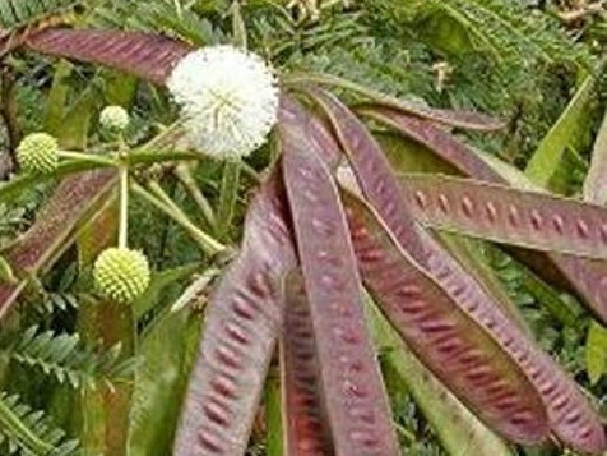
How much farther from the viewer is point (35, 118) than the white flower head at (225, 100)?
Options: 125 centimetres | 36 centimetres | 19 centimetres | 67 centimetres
19 centimetres
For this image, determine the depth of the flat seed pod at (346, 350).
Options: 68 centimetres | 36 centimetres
68 centimetres
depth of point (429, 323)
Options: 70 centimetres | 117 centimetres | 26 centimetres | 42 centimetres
70 centimetres
